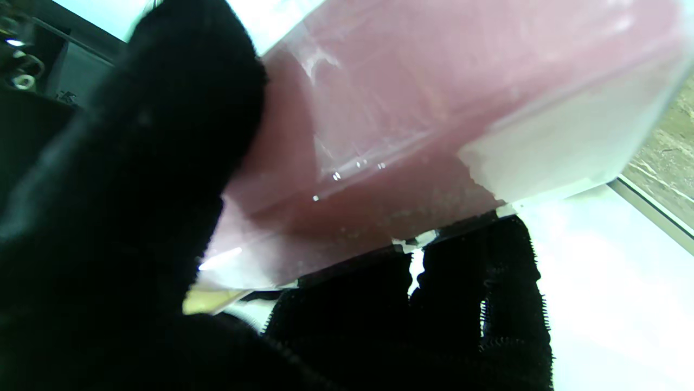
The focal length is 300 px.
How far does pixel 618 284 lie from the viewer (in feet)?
1.433

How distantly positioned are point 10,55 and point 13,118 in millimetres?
33

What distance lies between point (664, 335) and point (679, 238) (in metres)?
0.135

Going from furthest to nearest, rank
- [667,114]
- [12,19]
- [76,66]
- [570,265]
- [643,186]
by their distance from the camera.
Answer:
[76,66]
[570,265]
[643,186]
[667,114]
[12,19]

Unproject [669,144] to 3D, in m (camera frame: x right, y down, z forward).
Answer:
(0.295, -0.051, 0.268)

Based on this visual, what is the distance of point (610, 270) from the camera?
0.448 metres

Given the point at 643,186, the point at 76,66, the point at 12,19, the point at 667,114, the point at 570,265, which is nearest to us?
the point at 12,19

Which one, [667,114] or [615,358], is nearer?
[667,114]

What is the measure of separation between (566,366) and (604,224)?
229 mm

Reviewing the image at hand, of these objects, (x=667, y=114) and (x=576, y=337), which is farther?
(x=576, y=337)

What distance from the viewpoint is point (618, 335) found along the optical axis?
16.53 inches

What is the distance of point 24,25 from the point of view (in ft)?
0.444

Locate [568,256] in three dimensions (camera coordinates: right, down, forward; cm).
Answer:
(36.0, 9.3, 48.7)

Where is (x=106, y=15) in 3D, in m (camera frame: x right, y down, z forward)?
(-1.329, -1.001, 1.580)

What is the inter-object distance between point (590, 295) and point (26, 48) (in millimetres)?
662

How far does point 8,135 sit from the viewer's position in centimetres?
15.4

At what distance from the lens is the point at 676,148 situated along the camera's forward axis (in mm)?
263

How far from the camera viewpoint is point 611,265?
0.449m

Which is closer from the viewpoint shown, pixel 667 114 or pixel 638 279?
pixel 667 114

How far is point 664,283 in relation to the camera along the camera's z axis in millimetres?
406

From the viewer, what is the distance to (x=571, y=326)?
0.456 metres

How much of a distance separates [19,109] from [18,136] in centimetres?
1.5

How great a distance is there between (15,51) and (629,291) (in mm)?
681
